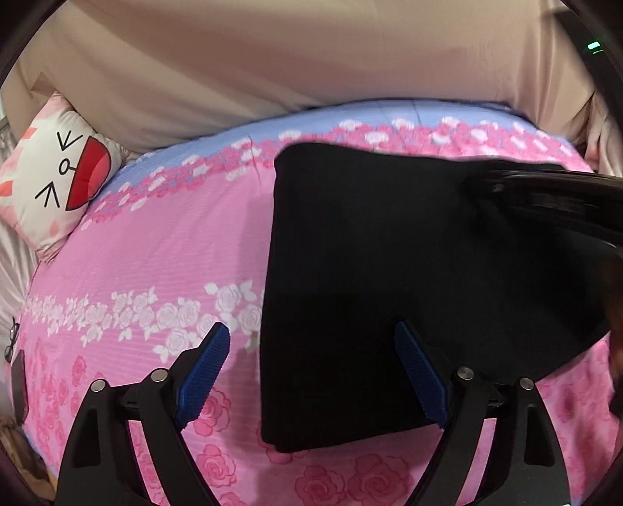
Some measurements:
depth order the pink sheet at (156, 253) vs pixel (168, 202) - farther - Pixel (168, 202)
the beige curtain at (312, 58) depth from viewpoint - 0.287 meters
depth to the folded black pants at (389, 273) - 0.135 meters
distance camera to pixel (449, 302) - 0.120 meters
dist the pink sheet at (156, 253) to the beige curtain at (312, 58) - 0.370 meters
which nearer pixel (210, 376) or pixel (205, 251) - Pixel (210, 376)
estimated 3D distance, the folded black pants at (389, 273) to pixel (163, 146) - 0.602 meters
